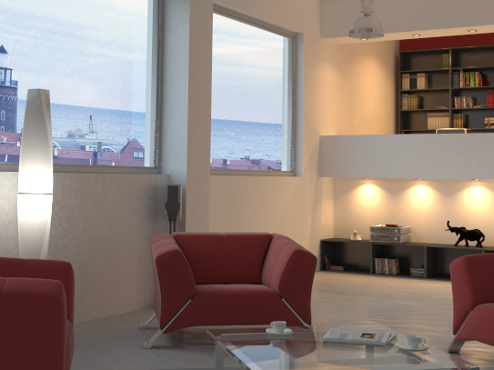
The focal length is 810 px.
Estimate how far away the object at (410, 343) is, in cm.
424.7
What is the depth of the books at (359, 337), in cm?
447.4
